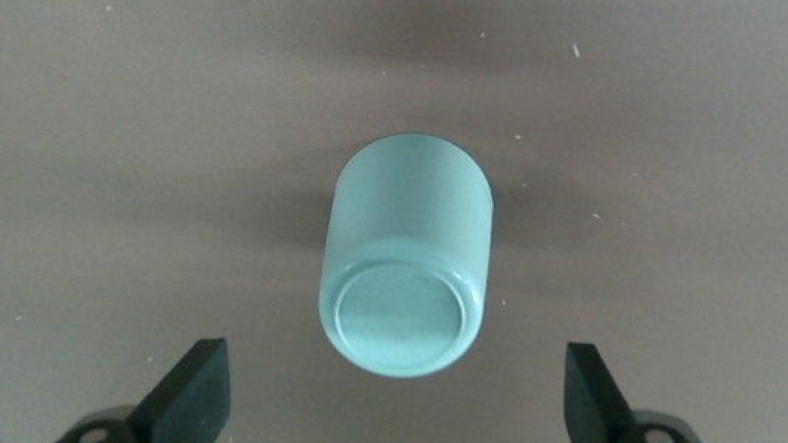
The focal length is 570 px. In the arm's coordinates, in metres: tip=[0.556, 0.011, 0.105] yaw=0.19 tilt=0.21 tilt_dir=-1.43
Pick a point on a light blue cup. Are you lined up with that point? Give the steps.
Light blue cup: at (405, 263)
Going straight down, the gripper lands at: (408, 304)
Error right in the picture ≈ 0.000 m
Error up in the picture ≈ 0.015 m
Picture right, in the arm's axes = (cos(yaw), sin(yaw)) = (cos(0.19), sin(0.19)) = (0.982, 0.189)
Picture up, in the arm's axes = (-sin(yaw), cos(yaw)) = (-0.189, 0.982)
Move = error right × picture right + error up × picture up = 0.000 × (0.982, 0.189) + 0.015 × (-0.189, 0.982) = (-0.003, 0.015) m
Target = tip + move = (0.556, 0.011) + (-0.003, 0.015) = (0.553, 0.026) m
Distance to move = √((-0.003)² + 0.015²) = 0.015 m
Lined up (within 0.02 m)? 0.015 < 0.02, so yes
